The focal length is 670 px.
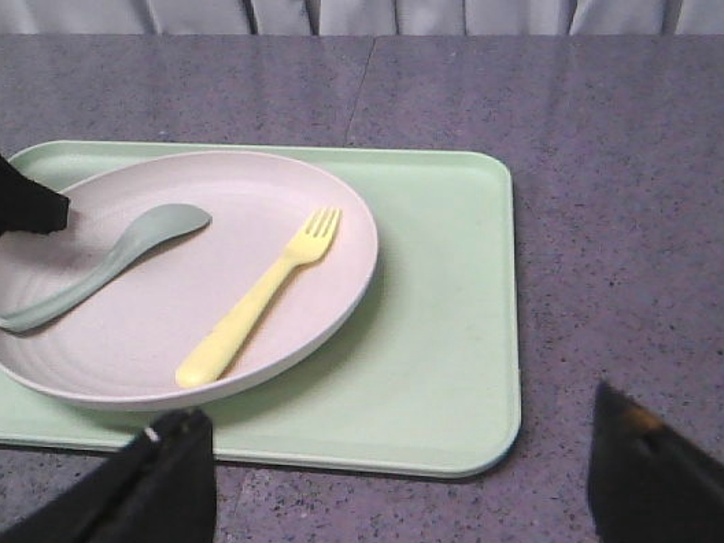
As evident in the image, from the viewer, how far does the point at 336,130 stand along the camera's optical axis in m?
0.549

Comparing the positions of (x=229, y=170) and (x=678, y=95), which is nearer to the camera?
(x=229, y=170)

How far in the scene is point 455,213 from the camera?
0.454 metres

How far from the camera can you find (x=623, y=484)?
0.100 m

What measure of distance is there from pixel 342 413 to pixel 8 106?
461 mm

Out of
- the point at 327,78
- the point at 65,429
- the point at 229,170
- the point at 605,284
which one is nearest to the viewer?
the point at 65,429

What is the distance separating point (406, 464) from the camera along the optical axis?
0.999ft

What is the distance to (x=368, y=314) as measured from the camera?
15.32 inches

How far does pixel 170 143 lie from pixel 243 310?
22.5cm

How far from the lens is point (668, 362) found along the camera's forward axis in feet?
1.153

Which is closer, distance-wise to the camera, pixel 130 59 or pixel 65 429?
pixel 65 429

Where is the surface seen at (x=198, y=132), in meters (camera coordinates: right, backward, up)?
(-0.134, -0.560, 0.114)

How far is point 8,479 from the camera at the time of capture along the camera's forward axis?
32.7cm

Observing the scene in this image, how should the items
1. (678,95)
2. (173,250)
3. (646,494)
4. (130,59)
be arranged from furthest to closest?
(130,59) > (678,95) > (173,250) > (646,494)

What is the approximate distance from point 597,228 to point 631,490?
0.366 metres

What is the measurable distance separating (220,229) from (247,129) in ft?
0.452

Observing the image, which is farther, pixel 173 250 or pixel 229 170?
pixel 229 170

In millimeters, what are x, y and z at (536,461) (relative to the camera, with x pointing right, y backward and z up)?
(81, -314, -88)

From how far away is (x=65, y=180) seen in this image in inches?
20.17

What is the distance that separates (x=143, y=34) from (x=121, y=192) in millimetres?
322

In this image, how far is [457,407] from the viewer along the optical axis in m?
0.336

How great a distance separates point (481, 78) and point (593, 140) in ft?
0.441

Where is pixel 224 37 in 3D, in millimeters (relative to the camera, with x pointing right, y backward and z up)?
(-141, -702, 240)
